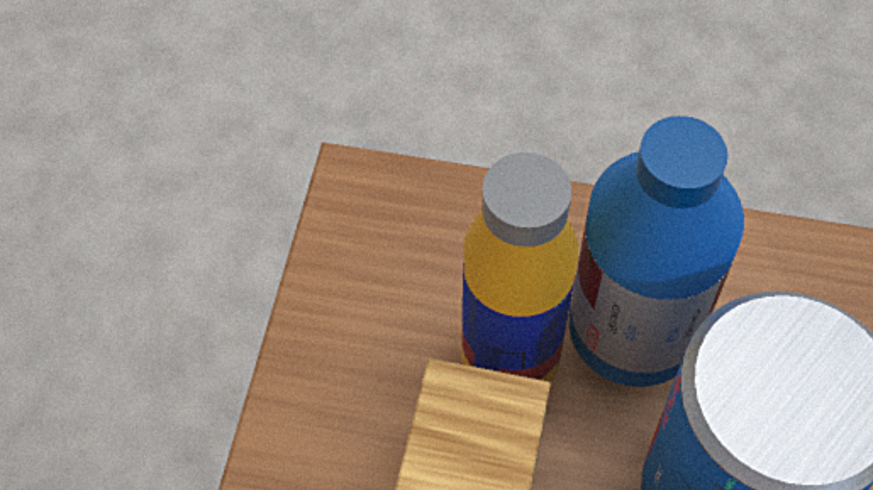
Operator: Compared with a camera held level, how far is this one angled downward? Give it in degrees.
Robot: 60°
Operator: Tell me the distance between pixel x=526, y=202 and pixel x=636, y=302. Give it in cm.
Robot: 7.3 cm
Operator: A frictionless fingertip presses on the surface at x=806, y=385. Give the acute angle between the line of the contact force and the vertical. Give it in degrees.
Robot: 0°
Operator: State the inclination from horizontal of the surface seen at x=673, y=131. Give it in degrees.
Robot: 0°
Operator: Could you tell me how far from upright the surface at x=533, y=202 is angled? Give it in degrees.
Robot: 90°
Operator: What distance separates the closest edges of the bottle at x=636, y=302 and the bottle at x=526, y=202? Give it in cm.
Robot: 0.6 cm
